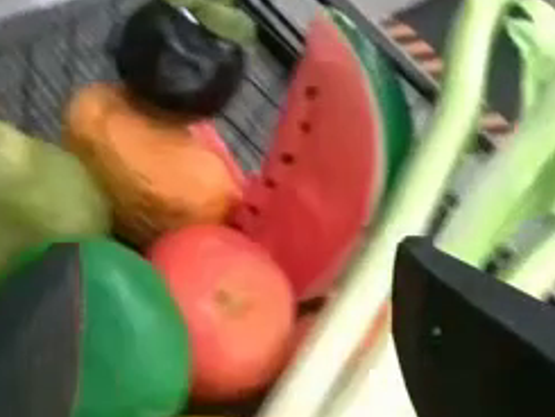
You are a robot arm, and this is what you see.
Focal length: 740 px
If you measured from the camera, would the celery at (x=528, y=139) or pixel (x=499, y=352) be closer? Answer: Comparing how far the celery at (x=528, y=139) and pixel (x=499, y=352) are from the camera, the nearer is pixel (x=499, y=352).
If you measured from the camera, would pixel (x=361, y=304) or pixel (x=293, y=230) be closer? Answer: Comparing how far pixel (x=361, y=304) and pixel (x=293, y=230) are from the camera, the nearer is pixel (x=361, y=304).
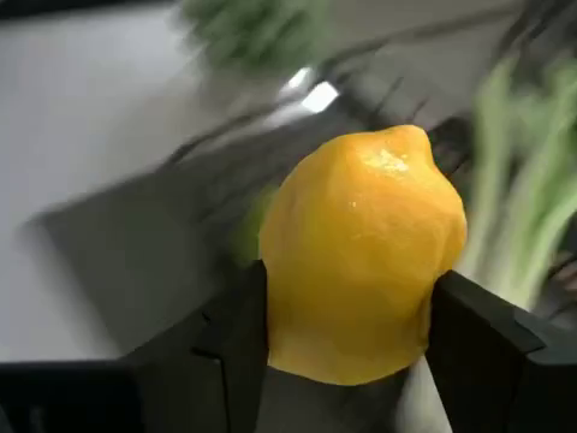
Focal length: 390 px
If you measured from the camera, would the yellow lemon at (x=362, y=251) or pixel (x=13, y=331) be closer? Answer: Comparing how far the yellow lemon at (x=362, y=251) and pixel (x=13, y=331) are from the camera, the nearer is the yellow lemon at (x=362, y=251).
If you measured from the camera, would pixel (x=42, y=233) or pixel (x=242, y=181) be closer? Answer: Comparing how far pixel (x=42, y=233) and pixel (x=242, y=181) are from the camera, the nearer is pixel (x=42, y=233).
